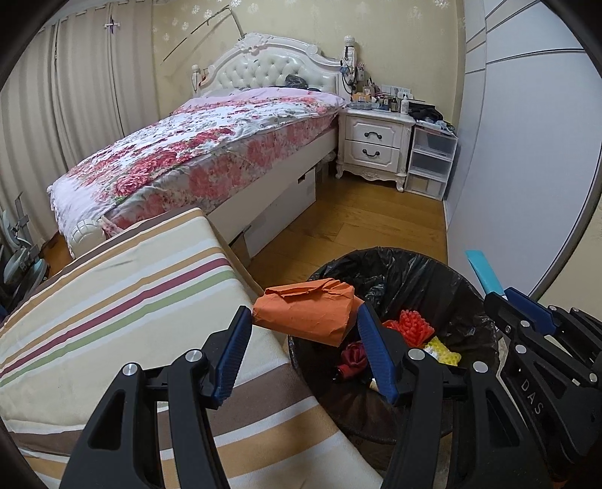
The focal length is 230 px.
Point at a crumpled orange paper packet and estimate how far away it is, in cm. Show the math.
Pixel: (305, 310)
Opposite edges: (263, 295), (355, 318)
Size in pixels = sqrt((355 - 263)^2 + (318 - 295)^2) = 95 px
Actual size: about 5.0 cm
Distance = focal length * actual size / size in pixels = 230 * 5.0 / 95 = 12.1 cm
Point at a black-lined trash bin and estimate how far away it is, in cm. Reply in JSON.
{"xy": [395, 263], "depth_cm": 32.7}
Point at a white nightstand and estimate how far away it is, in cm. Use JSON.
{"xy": [376, 146], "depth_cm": 144.6}
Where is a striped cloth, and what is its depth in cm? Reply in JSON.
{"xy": [113, 293], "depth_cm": 19.3}
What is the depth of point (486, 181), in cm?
66.6
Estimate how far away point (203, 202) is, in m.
0.662
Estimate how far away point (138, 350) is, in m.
0.149
